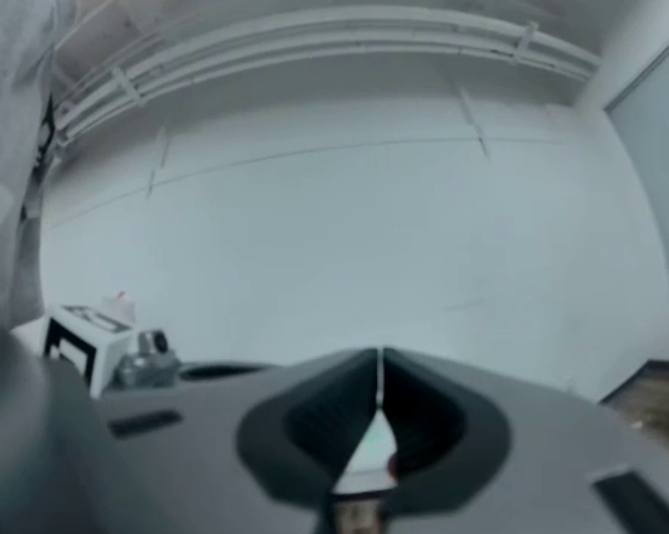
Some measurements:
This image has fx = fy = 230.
Question: From this vantage point, how far off is the spot at pixel (325, 87), in m? Roughly is fine.
Answer: 1.5 m

Question: Can you tell how far the spot at pixel (473, 189) is from the camera, in m? Roughly is fine.
Answer: 1.2 m

Question: How far would I have to move to get from the spot at pixel (325, 87) to the spot at pixel (294, 136) in a straight line, in m? Roughly is fine.
Answer: 0.6 m

Question: Order the spot at pixel (370, 108) and the spot at pixel (443, 307) by distance to the camera: which is closest?
Answer: the spot at pixel (443, 307)

Question: does the camera sit more than 0.8 m from the spot at pixel (454, 69)
Return a boolean.
Answer: true

Question: Of the spot at pixel (550, 326) and the spot at pixel (294, 136), which has the smaller depth?
Answer: the spot at pixel (550, 326)

Question: How far do you reckon the spot at pixel (443, 307) is from the spot at pixel (550, 326), in m? Roughly is fine.
Answer: 0.7 m

